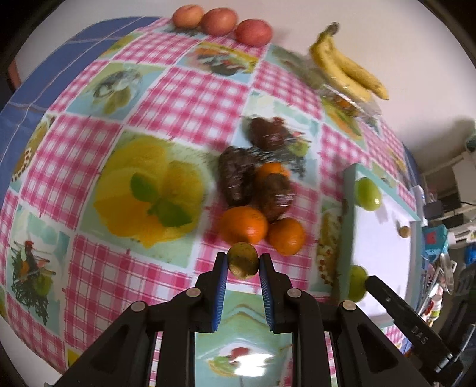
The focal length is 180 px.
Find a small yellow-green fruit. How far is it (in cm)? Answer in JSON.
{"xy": [242, 260], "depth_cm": 11.7}
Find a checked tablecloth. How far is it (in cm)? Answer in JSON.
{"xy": [89, 167], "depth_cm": 13.5}
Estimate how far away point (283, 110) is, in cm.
22.7
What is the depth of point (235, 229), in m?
0.138
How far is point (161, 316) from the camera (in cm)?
6.0
